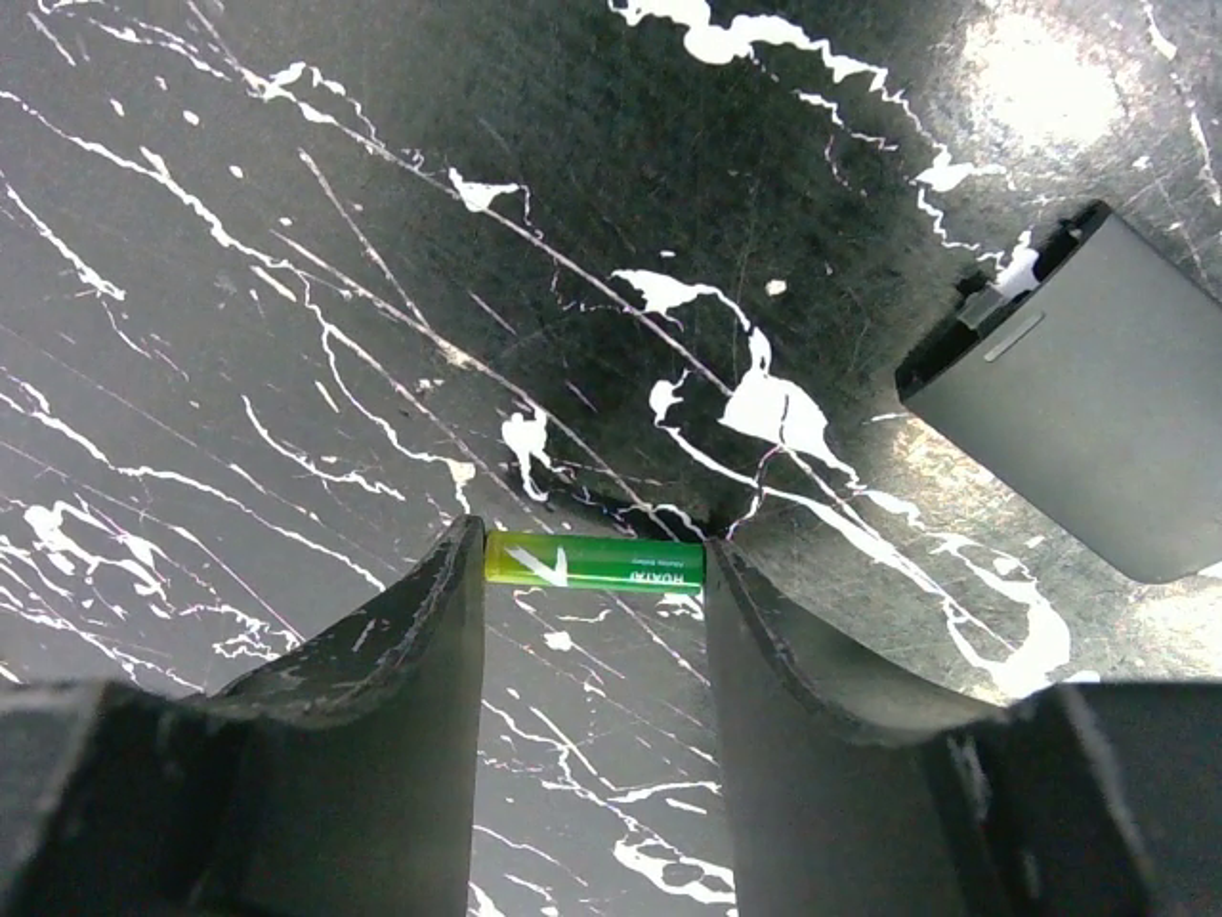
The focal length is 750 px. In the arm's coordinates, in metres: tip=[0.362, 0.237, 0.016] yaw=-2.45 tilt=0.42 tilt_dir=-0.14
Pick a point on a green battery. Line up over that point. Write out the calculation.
Green battery: at (575, 562)
Spot straight below the gripper: (609, 563)
Offset right in the image ≈ -0.005 m
Offset up in the image ≈ 0.004 m
Image right, in the arm's axes = (cos(yaw), sin(yaw)) = (cos(-2.45), sin(-2.45)) = (-0.770, -0.638)
Image up, in the arm's axes = (-sin(yaw), cos(yaw)) = (0.638, -0.770)
Move = offset right × image right + offset up × image up = -0.005 × (-0.770, -0.638) + 0.004 × (0.638, -0.770) = (0.006, 0.000) m
Target = tip + move = (0.362, 0.237) + (0.006, 0.000) = (0.368, 0.237) m
Distance to move = √(0.006² + 0.000²) = 0.006 m
Lined up already (within 0.02 m)? 0.006 < 0.02, so yes
